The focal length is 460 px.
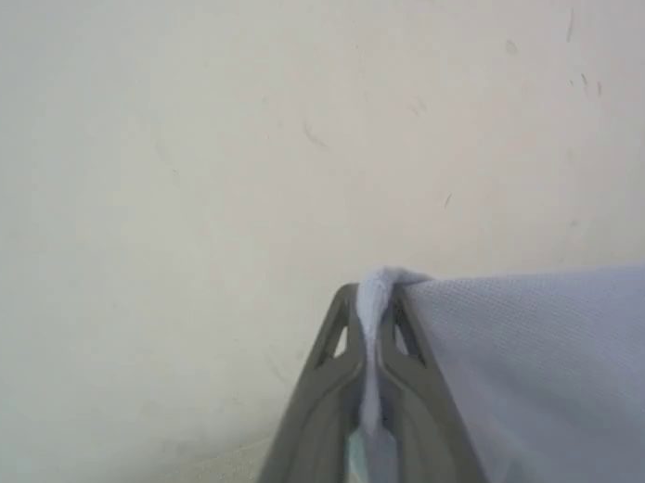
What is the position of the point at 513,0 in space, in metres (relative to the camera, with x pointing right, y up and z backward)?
(0.164, 0.209, -0.374)

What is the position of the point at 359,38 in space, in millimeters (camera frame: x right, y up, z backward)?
(31, 171, -382)

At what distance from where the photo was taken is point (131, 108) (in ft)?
1.306

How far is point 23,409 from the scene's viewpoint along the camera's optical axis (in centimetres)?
53.7

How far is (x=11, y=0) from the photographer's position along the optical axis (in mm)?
358

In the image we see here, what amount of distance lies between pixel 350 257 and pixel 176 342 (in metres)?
0.205

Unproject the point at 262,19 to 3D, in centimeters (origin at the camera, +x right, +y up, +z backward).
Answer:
(-4.8, 17.8, -37.2)

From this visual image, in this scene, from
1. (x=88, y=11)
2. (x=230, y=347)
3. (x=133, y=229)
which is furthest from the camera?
(x=230, y=347)

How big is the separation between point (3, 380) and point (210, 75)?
38.8 cm

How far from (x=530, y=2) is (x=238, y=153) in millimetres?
289

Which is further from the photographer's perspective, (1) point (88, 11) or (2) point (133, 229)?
(2) point (133, 229)

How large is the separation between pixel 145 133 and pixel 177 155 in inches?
1.19

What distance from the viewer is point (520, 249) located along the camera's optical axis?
19.38 inches

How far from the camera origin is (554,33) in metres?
0.388

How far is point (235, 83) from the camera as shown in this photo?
39.4cm

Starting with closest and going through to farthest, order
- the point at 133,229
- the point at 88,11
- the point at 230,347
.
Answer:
the point at 88,11, the point at 133,229, the point at 230,347

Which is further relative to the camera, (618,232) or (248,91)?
(618,232)

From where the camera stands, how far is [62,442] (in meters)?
0.564

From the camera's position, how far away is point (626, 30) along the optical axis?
389 millimetres

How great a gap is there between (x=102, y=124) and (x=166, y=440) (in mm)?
377

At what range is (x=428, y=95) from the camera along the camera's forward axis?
40.7 centimetres

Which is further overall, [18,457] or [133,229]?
[18,457]

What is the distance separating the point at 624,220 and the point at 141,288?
52.4 centimetres
